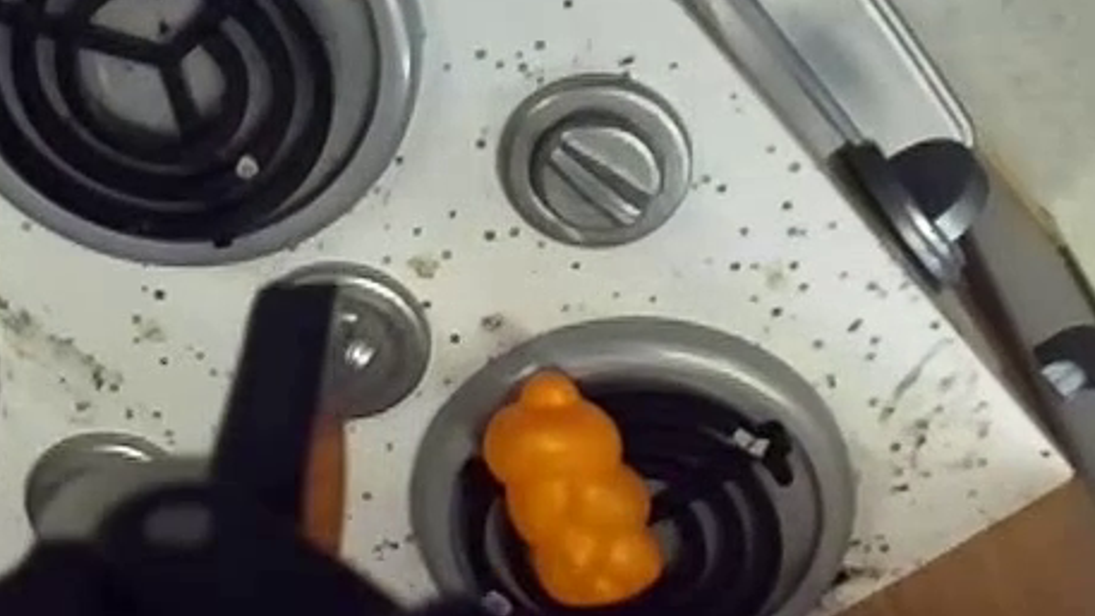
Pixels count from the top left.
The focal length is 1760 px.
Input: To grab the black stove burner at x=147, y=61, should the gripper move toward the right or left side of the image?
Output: left
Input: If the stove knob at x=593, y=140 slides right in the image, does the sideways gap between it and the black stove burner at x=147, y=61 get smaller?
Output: no
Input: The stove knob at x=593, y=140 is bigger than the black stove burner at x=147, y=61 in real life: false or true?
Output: false
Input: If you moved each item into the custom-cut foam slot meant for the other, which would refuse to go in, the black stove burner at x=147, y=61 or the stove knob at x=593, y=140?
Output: the black stove burner
